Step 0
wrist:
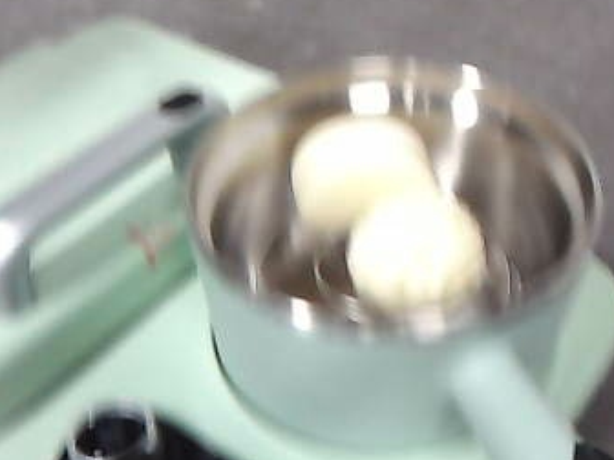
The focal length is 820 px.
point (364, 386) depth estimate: 11.0 inches
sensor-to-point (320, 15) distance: 26.4 inches
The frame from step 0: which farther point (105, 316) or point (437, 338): point (105, 316)
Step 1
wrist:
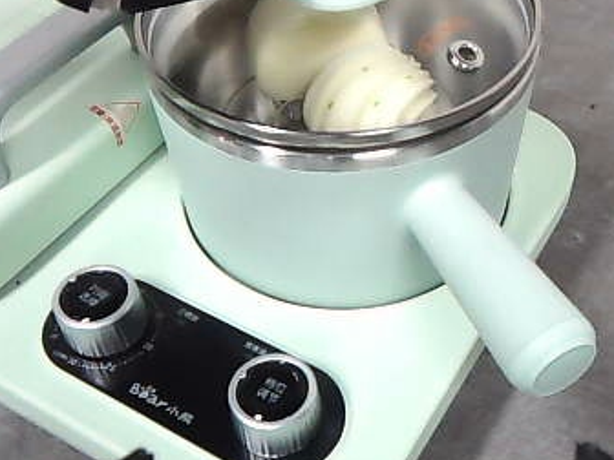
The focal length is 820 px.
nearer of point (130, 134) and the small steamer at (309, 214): the small steamer at (309, 214)
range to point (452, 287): 11.2 inches
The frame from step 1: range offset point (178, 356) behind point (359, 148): 1.9 inches
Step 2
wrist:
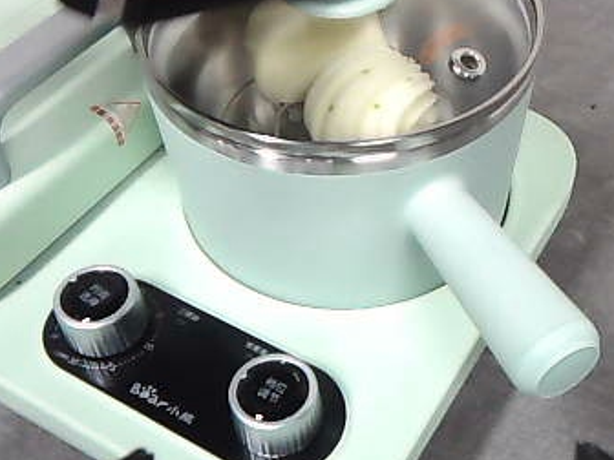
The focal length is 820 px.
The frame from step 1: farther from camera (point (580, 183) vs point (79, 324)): point (580, 183)
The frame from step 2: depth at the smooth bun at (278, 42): 14.2 inches
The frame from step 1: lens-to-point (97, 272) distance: 13.2 inches
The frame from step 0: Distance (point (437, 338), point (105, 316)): 6.2 inches
